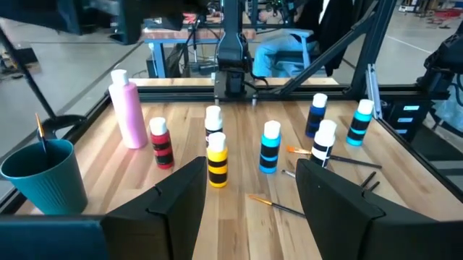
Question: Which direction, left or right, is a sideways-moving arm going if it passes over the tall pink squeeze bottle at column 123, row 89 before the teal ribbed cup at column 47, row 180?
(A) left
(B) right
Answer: (A) left

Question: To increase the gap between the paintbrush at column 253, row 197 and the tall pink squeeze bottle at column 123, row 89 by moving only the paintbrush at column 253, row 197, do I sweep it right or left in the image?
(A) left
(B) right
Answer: (B) right

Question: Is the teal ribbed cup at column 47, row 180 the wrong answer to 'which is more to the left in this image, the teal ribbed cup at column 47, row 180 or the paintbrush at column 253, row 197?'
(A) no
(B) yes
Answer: (A) no

